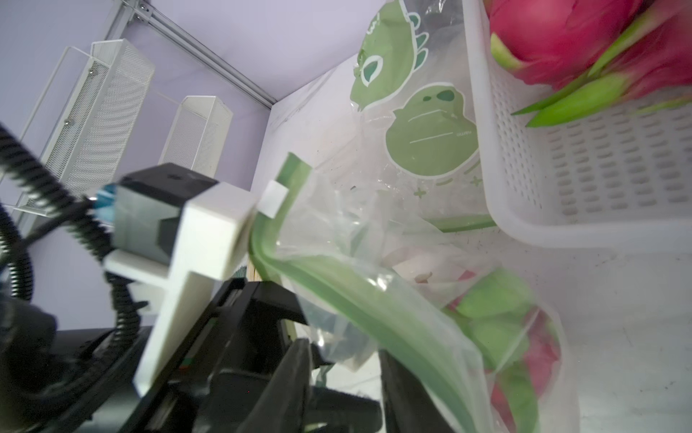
Query: Estimate the distance between the fingertips and the white perforated basket located at (599, 180). No need to be exact.
Result: 288 millimetres.
